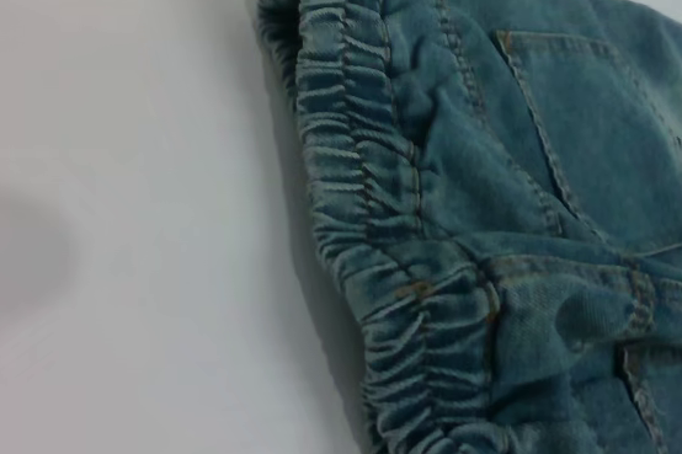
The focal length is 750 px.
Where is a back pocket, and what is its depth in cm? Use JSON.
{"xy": [611, 147], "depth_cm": 40.5}
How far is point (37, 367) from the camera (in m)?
0.218
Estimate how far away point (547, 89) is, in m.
0.388
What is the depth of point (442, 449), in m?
0.254
